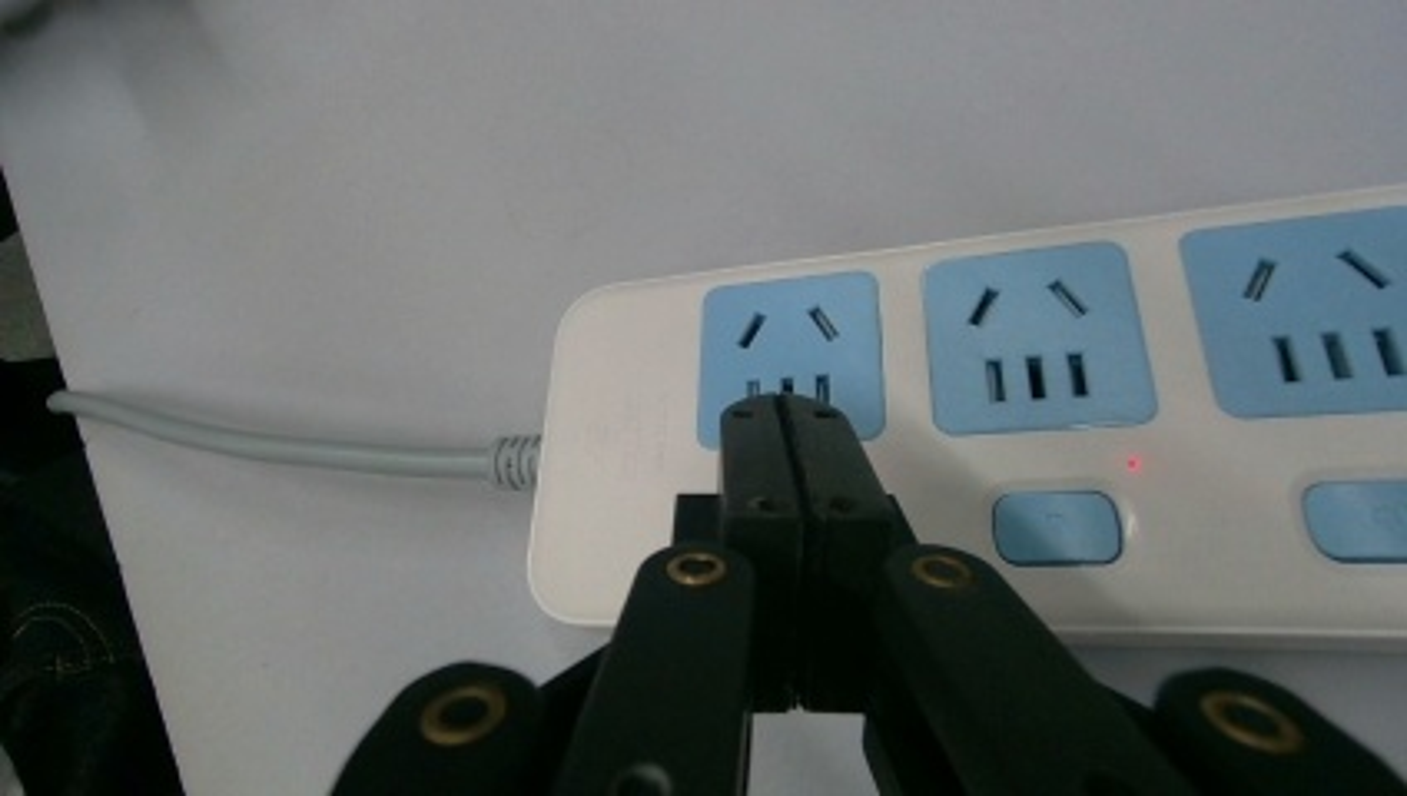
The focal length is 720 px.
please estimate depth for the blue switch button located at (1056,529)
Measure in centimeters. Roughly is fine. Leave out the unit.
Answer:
11
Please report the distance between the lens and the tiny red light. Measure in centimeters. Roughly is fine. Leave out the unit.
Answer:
11
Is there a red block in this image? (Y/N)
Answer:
N
